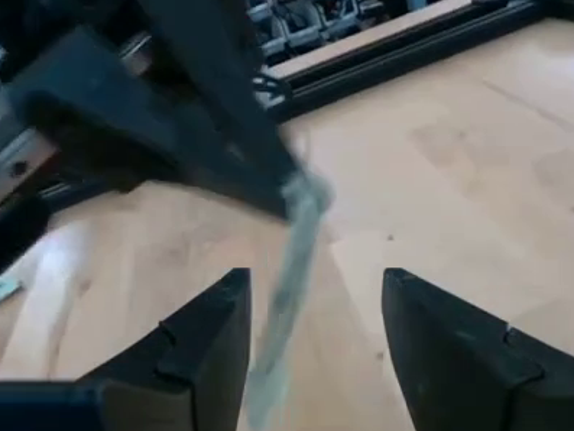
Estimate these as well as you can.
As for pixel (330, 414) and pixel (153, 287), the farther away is pixel (153, 287).
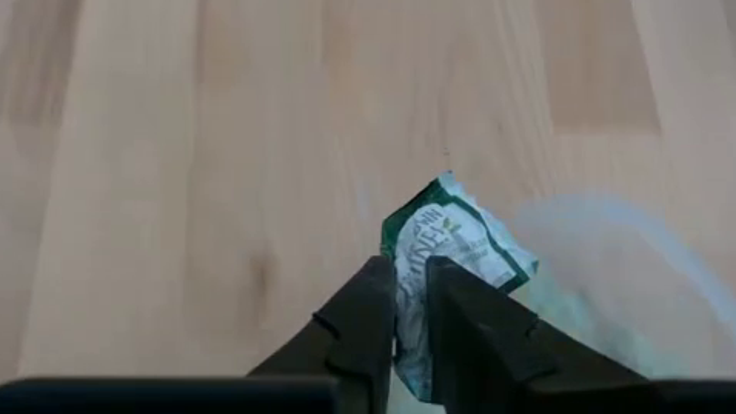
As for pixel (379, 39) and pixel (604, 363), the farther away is pixel (379, 39).
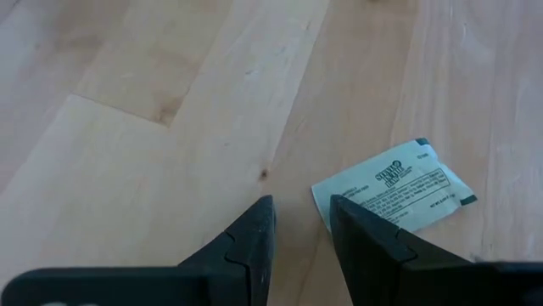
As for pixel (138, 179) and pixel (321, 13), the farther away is pixel (321, 13).
